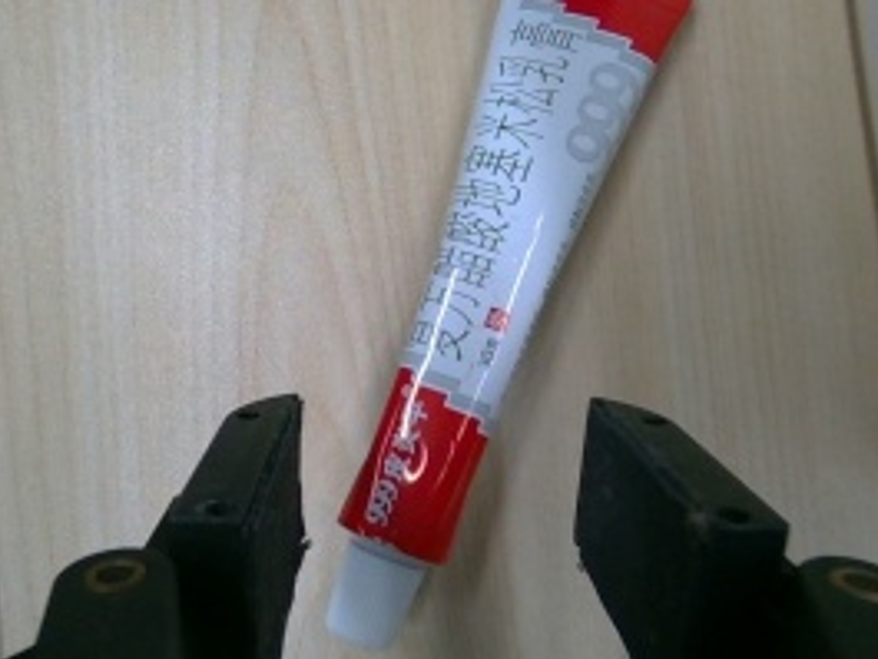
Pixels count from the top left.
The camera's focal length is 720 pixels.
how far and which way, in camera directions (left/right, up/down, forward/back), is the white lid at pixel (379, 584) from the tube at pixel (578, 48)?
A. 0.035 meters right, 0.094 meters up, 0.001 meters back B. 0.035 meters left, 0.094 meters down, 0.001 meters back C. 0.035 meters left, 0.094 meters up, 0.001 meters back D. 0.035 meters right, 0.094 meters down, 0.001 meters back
B. 0.035 meters left, 0.094 meters down, 0.001 meters back
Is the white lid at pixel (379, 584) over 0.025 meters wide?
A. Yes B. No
B. No
